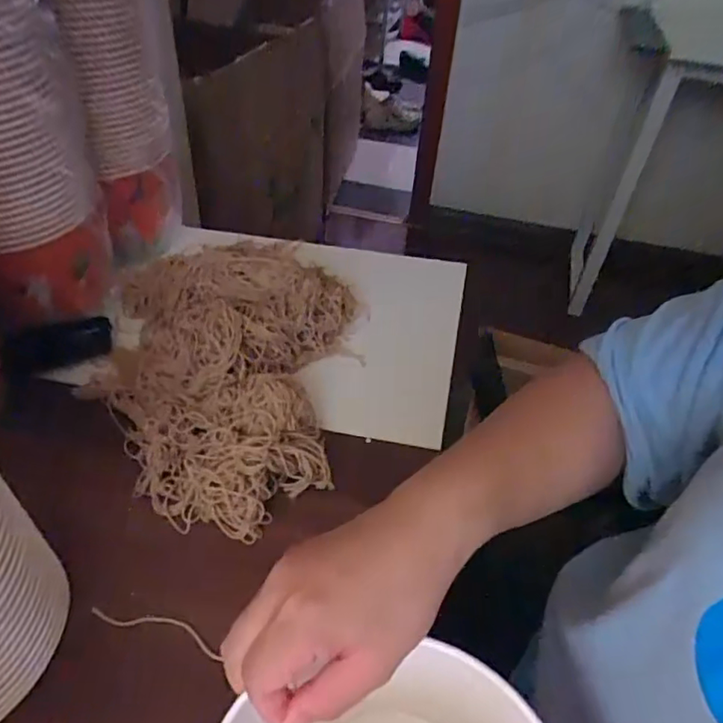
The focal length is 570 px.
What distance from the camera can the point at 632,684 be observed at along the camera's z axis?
0.260m

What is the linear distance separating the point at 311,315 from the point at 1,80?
359 millimetres

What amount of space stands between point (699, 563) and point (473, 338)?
1.679 ft

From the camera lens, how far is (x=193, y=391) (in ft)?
1.837

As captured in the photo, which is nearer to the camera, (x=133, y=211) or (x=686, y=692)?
(x=686, y=692)

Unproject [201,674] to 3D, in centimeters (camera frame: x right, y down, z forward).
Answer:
(-11.3, 22.0, 40.3)

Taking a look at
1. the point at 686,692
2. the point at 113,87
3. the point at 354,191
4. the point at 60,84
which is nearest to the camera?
the point at 686,692

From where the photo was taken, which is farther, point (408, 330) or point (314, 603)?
point (408, 330)

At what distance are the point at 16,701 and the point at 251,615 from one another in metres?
0.255

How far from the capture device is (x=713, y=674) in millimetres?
219

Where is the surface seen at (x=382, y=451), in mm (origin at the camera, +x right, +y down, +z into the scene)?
(20, 89, 569)

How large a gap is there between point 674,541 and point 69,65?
61.6 centimetres

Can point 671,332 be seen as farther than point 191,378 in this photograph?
No

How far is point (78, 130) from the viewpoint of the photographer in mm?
568

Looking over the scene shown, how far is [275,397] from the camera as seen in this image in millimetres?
524

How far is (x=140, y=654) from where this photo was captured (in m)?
0.417

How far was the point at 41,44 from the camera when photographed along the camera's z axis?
50.0cm

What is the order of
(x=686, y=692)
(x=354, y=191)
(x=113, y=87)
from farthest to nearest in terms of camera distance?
(x=354, y=191)
(x=113, y=87)
(x=686, y=692)

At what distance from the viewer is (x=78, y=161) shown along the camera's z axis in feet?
1.895

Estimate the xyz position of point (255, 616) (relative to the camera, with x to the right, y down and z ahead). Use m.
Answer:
(-0.048, 0.116, 0.260)

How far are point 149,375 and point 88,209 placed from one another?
0.190 metres

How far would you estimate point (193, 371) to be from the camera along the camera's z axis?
1.855 feet

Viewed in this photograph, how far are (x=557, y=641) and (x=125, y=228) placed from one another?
693 millimetres
